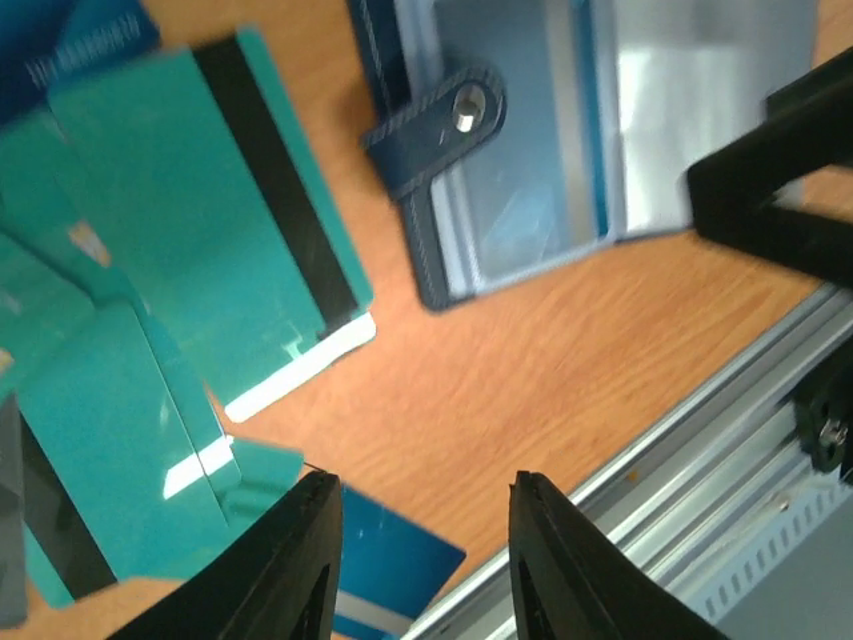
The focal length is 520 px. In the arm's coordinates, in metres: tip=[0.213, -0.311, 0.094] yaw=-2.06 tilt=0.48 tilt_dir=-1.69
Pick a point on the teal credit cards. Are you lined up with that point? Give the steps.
Teal credit cards: pixel (201, 227)
Going straight down, the gripper lands at: (313, 355)
Error right in the image ~ -0.029 m
Error up in the image ~ 0.042 m
Image right, in the arm's axes = (cos(yaw), sin(yaw)) = (cos(-2.06), sin(-2.06)) = (-0.470, -0.883)
Image up, in the arm's axes = (-sin(yaw), cos(yaw)) = (0.883, -0.470)
Move = error right * image right + error up * image up = -0.029 * (-0.470, -0.883) + 0.042 * (0.883, -0.470) = (0.051, 0.006) m
Goal = tip + move = (0.213, -0.311) + (0.051, 0.006) = (0.264, -0.305) m
Length of the move = sqrt(0.051**2 + 0.006**2) = 0.051 m
Lined up (within 0.02 m)? 0.051 >= 0.02, so no
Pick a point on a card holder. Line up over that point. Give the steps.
Card holder: pixel (533, 175)
Going straight down, the gripper lands at: (313, 355)
Error right in the image ~ 0.072 m
Error up in the image ~ 0.056 m
Image right, in the arm's axes = (cos(yaw), sin(yaw)) = (cos(-2.06), sin(-2.06)) = (-0.470, -0.883)
Image up, in the arm's axes = (-sin(yaw), cos(yaw)) = (0.883, -0.470)
Move = error right * image right + error up * image up = 0.072 * (-0.470, -0.883) + 0.056 * (0.883, -0.470) = (0.016, -0.090) m
Goal = tip + move = (0.213, -0.311) + (0.016, -0.090) = (0.229, -0.401) m
Length of the move = sqrt(0.016**2 + (-0.090)**2) = 0.091 m
Already lined up (within 0.02 m)? 0.091 >= 0.02, so no
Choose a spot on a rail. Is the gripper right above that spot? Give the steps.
Rail: pixel (693, 455)
Going straight down, the gripper lands at: (313, 355)
Error right in the image ~ 0.190 m
Error up in the image ~ -0.083 m
Image right, in the arm's axes = (cos(yaw), sin(yaw)) = (cos(-2.06), sin(-2.06)) = (-0.470, -0.883)
Image up, in the arm's axes = (-sin(yaw), cos(yaw)) = (0.883, -0.470)
Move = error right * image right + error up * image up = 0.190 * (-0.470, -0.883) + (-0.083) * (0.883, -0.470) = (-0.163, -0.129) m
Goal = tip + move = (0.213, -0.311) + (-0.163, -0.129) = (0.050, -0.440) m
Length of the move = sqrt((-0.163)**2 + (-0.129)**2) = 0.208 m
Lined up (within 0.02 m)? 0.208 >= 0.02, so no
